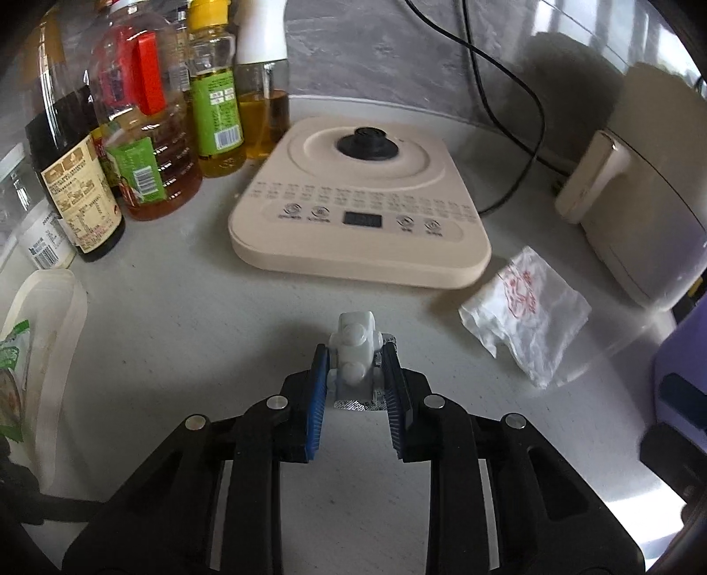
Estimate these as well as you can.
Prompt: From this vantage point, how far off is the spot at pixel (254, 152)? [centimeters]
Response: 24.8 cm

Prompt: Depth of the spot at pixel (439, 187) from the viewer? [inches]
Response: 7.7 in

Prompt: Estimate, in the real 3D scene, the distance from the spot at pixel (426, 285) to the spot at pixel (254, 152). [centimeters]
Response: 22.3 cm

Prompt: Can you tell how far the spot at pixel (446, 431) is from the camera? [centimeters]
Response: 6.4 cm

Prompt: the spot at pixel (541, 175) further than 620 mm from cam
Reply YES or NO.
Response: NO

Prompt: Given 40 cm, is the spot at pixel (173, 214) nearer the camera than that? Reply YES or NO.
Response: YES

